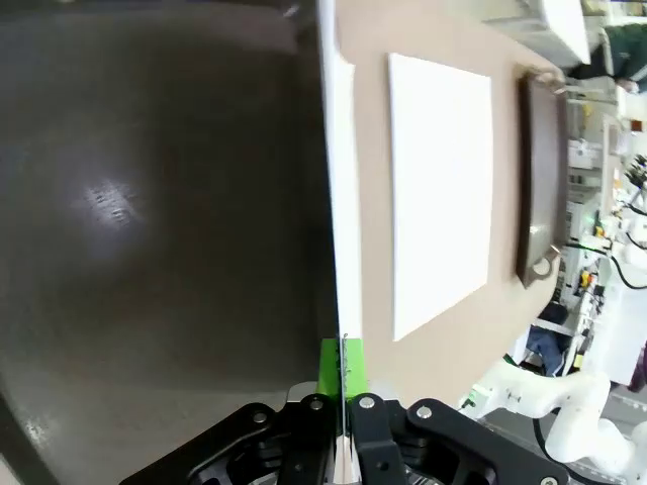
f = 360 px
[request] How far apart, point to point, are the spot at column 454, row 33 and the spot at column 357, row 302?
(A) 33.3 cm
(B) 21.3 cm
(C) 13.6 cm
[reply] (A)
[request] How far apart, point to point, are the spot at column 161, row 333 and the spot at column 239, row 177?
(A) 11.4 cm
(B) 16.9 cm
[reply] (A)
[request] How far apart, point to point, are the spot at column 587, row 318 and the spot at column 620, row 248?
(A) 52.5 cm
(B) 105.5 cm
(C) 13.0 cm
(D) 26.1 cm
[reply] (A)
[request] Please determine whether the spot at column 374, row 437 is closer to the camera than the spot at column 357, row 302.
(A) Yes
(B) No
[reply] (A)
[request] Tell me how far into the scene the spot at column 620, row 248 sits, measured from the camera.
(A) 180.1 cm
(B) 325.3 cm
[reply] (A)
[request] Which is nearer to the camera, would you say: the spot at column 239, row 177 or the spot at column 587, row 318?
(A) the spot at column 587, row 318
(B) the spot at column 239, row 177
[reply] (B)
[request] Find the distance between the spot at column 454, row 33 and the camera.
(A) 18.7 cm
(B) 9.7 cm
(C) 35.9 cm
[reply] (C)
